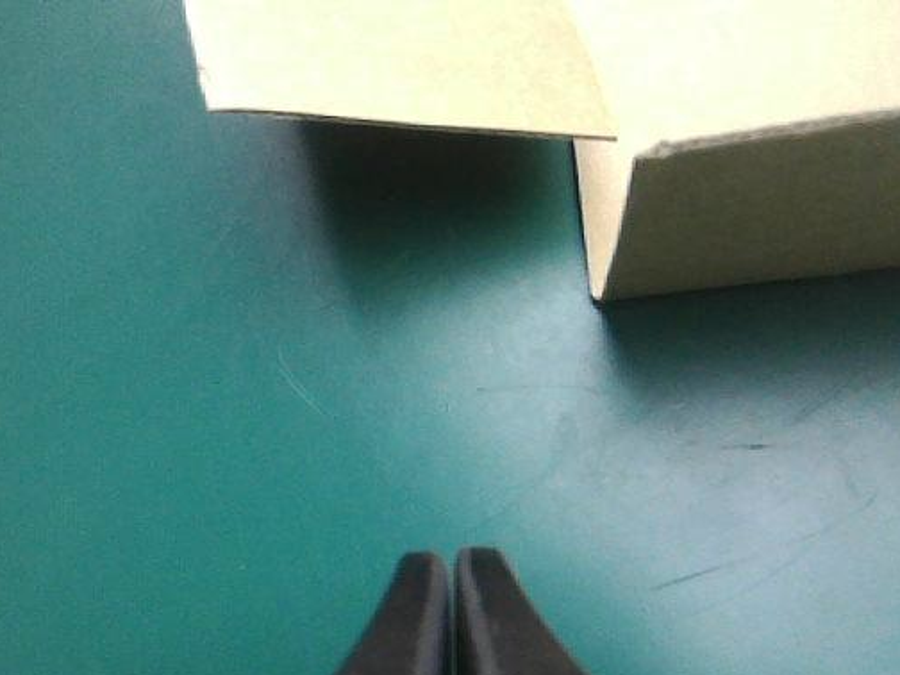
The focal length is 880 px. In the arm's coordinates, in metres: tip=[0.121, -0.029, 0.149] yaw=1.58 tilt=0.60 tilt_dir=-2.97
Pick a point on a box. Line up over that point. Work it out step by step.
Box: pixel (759, 138)
Spot straight below the gripper: (488, 605)
Offset right in the picture ≈ 0.049 m
Offset up in the picture ≈ 0.070 m
Picture right, in the arm's axes = (cos(yaw), sin(yaw)) = (cos(1.58), sin(1.58)) = (-0.009, 1.000)
Picture up, in the arm's axes = (-sin(yaw), cos(yaw)) = (-1.000, -0.009)
Move = offset right × picture right + offset up × picture up = 0.049 × (-0.009, 1.000) + 0.070 × (-1.000, -0.009) = (-0.070, 0.048) m
New position = tip + move = (0.121, -0.029) + (-0.070, 0.048) = (0.051, 0.019) m
Distance to move = √((-0.070)² + 0.048²) = 0.085 m
Already lined up (within 0.02 m)? 0.085 ≥ 0.02, so no
